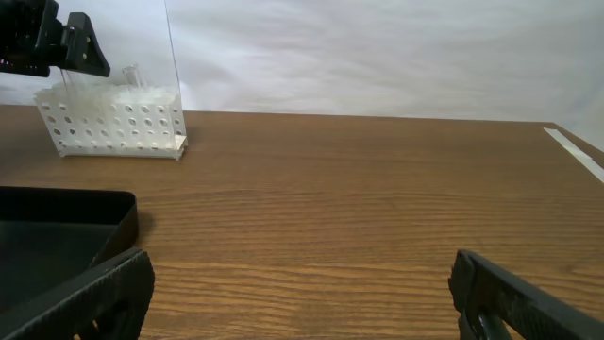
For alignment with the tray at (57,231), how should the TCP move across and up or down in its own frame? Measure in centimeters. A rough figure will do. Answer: left: 27 cm; down: 14 cm
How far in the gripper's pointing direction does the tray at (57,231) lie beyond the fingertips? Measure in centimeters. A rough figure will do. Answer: 18 cm
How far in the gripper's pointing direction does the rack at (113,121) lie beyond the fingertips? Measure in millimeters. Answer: 336 mm
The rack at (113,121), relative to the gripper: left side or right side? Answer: left
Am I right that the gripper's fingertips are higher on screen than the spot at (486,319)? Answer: yes
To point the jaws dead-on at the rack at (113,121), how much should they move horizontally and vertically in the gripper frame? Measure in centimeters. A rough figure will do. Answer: left: 27 cm; down: 7 cm
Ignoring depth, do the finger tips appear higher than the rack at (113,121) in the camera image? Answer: no
